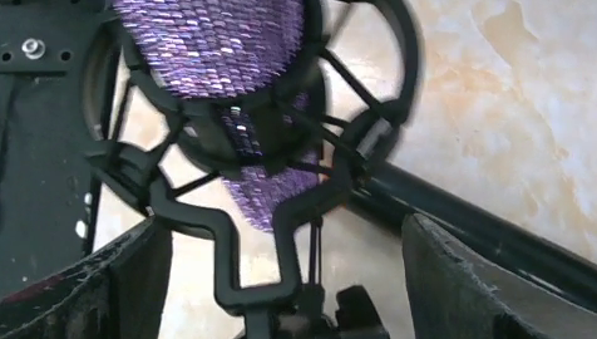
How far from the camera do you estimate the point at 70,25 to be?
346 mm

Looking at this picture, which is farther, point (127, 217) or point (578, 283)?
point (127, 217)

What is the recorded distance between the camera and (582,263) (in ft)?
0.856

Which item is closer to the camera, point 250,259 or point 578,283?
point 578,283

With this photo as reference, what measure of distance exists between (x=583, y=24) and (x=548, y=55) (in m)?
0.030

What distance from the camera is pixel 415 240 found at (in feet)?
0.438

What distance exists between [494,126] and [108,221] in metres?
0.233

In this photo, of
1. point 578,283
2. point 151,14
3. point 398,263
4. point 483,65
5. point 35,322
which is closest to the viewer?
point 35,322

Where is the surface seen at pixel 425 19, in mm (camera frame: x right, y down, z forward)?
(79, -93, 332)

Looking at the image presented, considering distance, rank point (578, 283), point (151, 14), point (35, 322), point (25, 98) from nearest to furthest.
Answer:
point (35, 322)
point (151, 14)
point (578, 283)
point (25, 98)

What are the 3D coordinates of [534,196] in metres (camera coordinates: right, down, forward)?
(0.131, 0.015, 0.300)

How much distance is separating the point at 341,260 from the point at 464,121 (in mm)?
107

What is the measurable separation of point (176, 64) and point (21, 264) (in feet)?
0.804

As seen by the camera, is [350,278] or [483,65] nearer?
[350,278]

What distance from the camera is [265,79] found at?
13.9 centimetres

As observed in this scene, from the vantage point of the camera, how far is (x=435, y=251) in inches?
4.59

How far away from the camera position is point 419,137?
314mm

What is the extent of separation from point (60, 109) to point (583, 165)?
31.3cm

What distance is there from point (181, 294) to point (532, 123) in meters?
0.223

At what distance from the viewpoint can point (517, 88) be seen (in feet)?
1.034

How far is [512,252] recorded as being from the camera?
0.261m

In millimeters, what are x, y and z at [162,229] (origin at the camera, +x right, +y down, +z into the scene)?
(-34, 15, 136)

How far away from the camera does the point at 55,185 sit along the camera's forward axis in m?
0.329
